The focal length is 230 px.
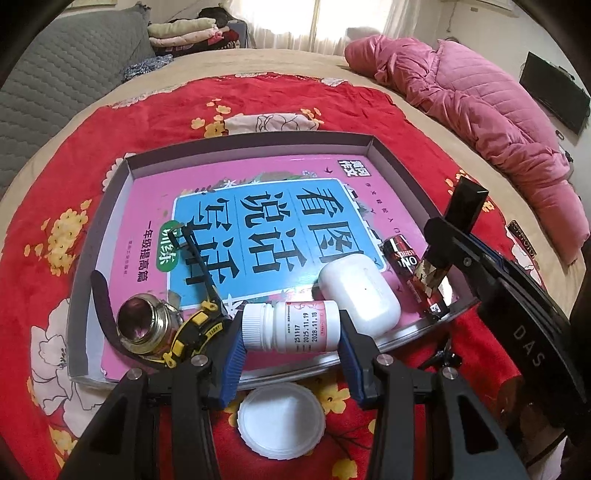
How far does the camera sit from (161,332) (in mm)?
102

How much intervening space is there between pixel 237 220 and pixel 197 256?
0.160ft

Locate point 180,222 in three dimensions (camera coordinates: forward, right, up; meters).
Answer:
(0.178, -0.098, 0.031)

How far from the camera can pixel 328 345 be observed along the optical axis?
0.099m

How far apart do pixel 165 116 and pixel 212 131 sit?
143 mm

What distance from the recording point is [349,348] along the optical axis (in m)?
0.087

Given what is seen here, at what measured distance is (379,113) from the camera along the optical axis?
0.383 metres

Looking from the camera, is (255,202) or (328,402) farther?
(255,202)

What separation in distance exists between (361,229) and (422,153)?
264 millimetres

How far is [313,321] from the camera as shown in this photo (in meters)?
0.099

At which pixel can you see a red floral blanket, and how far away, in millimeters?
[155,107], 326 millimeters

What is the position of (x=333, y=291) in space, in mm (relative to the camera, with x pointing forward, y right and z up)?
(139, 25, -20)

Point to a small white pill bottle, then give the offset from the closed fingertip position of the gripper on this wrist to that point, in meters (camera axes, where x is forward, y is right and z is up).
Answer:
[291,325], offset (-0.032, 0.000, 0.005)

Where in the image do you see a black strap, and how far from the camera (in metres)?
(101,295), 0.124 metres

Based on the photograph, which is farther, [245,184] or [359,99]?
[359,99]

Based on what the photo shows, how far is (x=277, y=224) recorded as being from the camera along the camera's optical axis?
185 millimetres

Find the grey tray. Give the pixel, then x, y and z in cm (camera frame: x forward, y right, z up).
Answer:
(255,142), at (22.5, -4.2, 12.8)

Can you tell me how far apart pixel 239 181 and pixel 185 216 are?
6.4 cm

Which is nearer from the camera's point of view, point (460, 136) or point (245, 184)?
point (245, 184)

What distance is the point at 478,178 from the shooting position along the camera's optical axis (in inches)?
13.55

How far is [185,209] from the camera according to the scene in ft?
0.610
